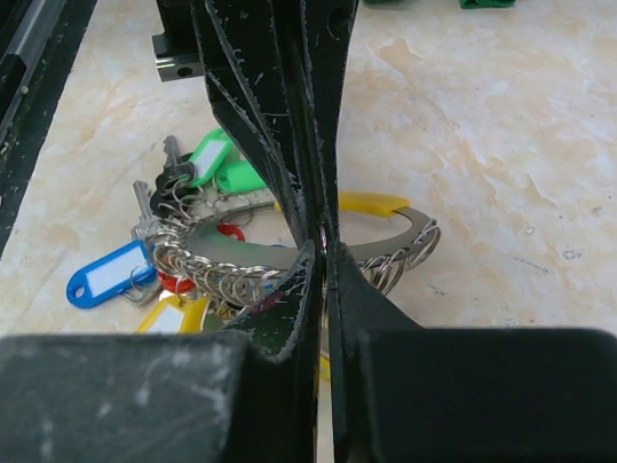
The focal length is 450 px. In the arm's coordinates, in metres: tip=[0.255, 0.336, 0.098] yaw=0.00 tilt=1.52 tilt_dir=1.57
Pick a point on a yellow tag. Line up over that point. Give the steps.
Yellow tag: pixel (174, 314)
Where the gripper would land: (322, 339)
Error right in the picture ≈ -0.072 m
Error up in the picture ≈ 0.009 m
Picture right, in the arm's axes = (cos(yaw), sin(yaw)) = (cos(0.00), sin(0.00)) = (1.000, 0.000)
Picture up, in the arm's axes = (-sin(yaw), cos(yaw)) = (0.000, 1.000)
Move = error right × picture right + error up × picture up = -0.072 × (1.000, 0.000) + 0.009 × (0.000, 1.000) = (-0.072, 0.009) m
Goal = tip + move = (0.255, 0.336) + (-0.072, 0.009) = (0.183, 0.345) m
Length of the move = √((-0.072)² + 0.009²) = 0.073 m
Lined up before the move (within 0.02 m)? 0.073 ≥ 0.02, so no
